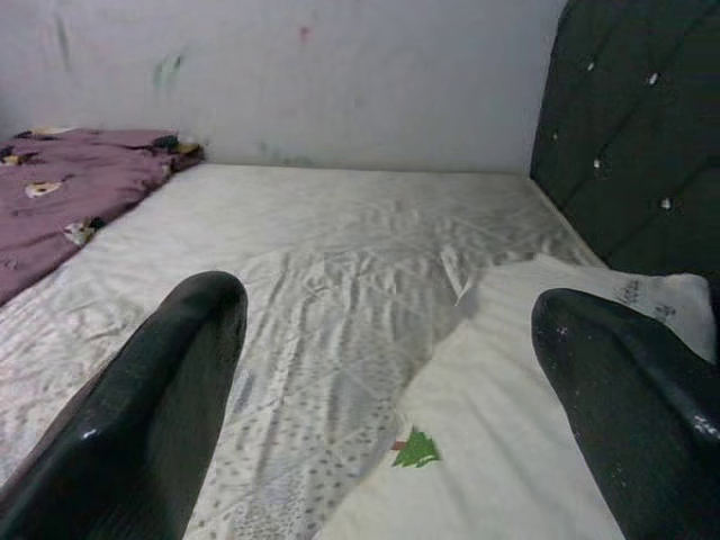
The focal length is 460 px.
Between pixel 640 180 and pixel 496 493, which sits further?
pixel 640 180

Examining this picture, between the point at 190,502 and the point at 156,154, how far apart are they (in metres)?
1.497

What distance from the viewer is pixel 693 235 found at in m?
0.695

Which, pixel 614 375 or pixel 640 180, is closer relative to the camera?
pixel 614 375

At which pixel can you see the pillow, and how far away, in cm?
(529, 450), 36.0 cm

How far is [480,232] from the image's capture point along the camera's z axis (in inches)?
43.14

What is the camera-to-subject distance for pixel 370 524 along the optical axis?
14.10 inches

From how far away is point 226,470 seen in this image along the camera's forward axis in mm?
521

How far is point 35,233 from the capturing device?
982 millimetres

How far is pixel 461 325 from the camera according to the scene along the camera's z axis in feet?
1.777

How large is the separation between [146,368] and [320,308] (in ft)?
2.444

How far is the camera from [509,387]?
41.9 centimetres

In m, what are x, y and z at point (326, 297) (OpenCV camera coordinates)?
(-0.067, 0.052, 0.839)

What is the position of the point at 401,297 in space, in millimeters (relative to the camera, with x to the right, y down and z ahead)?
(69, 52, 847)

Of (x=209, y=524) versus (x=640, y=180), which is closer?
(x=209, y=524)

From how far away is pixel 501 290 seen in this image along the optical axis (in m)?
0.598

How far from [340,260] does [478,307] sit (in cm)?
43.8

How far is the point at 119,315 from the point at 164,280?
0.121 metres
